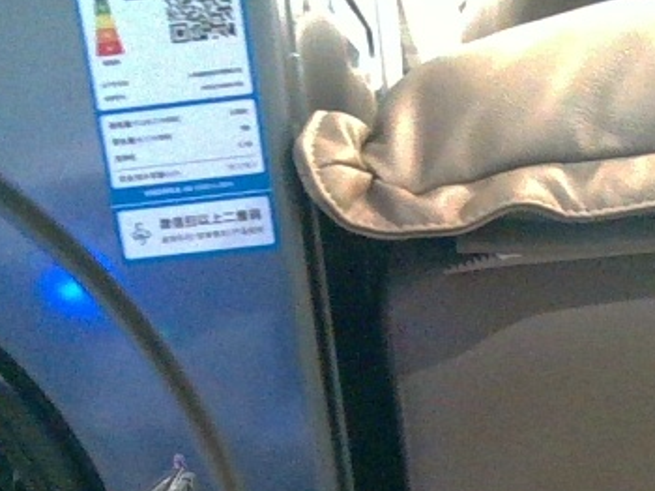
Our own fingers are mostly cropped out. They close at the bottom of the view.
Aiming the end effector at the washing machine seen at <81, 51> requires, in the camera image, a move up.
To grasp the washing machine seen at <81, 51>, the jaws have to slide left.
